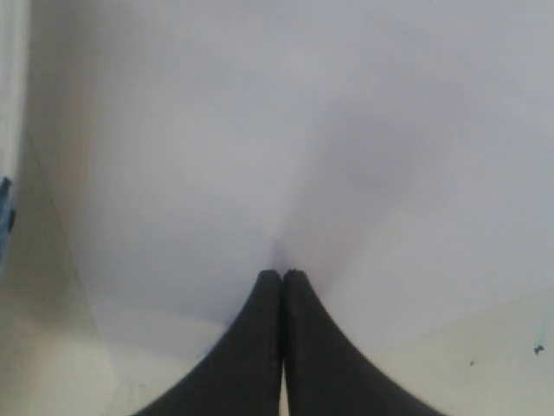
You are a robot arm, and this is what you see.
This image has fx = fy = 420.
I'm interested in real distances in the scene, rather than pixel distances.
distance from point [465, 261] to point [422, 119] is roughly 4.5 cm
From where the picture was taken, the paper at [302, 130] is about 12.3 cm away.
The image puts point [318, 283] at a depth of 12.6 cm.
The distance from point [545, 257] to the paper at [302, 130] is 8.7 cm.
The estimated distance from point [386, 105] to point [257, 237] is 5.4 cm.
